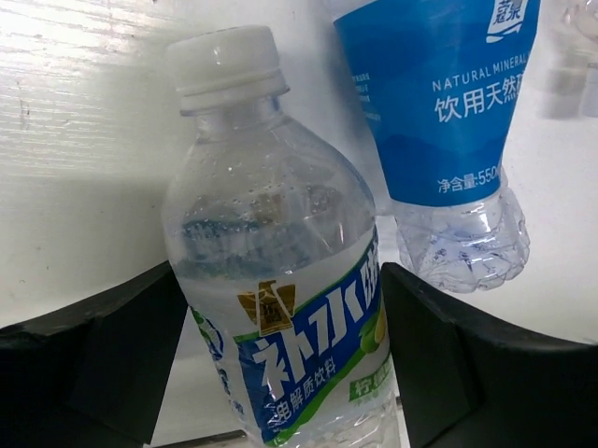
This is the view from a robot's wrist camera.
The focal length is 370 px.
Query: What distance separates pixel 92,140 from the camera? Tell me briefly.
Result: Approximately 12.5 cm.
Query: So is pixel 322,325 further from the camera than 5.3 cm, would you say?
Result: Yes.
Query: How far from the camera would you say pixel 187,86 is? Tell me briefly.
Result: Estimated at 12.6 cm.
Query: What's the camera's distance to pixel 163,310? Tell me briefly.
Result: Estimated at 12.3 cm.
